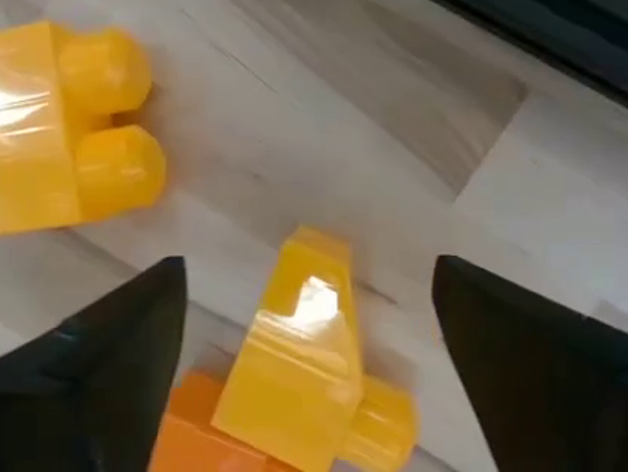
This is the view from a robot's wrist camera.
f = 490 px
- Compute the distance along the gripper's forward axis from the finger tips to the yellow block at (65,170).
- ~48 mm
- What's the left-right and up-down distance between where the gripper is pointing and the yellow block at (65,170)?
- 76 mm to the left and 11 mm up
